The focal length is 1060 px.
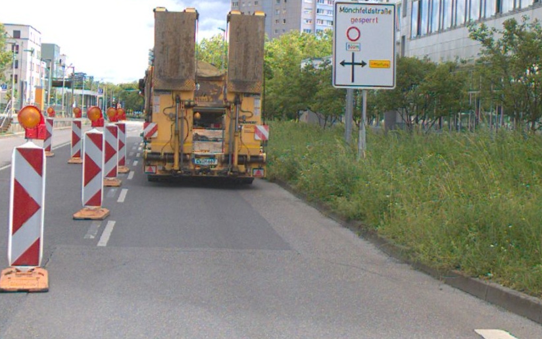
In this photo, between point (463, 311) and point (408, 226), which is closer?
point (463, 311)

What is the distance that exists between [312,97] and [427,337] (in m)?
40.9

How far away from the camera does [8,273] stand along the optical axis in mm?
9461

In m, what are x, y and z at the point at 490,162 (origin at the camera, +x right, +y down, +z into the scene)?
(2.60, -0.08, 12.60)

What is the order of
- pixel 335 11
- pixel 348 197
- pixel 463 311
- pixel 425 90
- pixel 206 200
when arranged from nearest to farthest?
pixel 463 311
pixel 348 197
pixel 206 200
pixel 335 11
pixel 425 90

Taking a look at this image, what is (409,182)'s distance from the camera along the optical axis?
45.1ft

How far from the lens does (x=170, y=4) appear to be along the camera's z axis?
21.1m

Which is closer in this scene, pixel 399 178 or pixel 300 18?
pixel 399 178

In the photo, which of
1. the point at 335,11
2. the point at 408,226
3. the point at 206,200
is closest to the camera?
the point at 408,226

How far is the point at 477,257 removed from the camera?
395 inches

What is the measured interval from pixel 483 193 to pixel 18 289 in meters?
5.18

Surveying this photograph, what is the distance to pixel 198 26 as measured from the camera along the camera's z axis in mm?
20908

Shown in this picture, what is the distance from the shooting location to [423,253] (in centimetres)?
1107

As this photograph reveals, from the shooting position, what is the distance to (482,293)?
9.49 meters

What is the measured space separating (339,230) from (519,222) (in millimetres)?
4317

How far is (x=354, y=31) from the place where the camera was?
20.6m

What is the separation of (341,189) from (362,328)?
8776mm

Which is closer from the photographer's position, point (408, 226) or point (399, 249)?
point (399, 249)

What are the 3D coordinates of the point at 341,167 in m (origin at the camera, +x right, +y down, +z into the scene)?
(1.10, -0.03, 16.50)

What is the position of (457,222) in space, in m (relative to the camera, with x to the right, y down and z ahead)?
(1.84, 0.49, 10.56)

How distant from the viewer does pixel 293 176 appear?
73.2 feet

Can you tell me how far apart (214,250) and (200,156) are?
9545 millimetres

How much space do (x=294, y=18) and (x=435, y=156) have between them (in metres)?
5.70
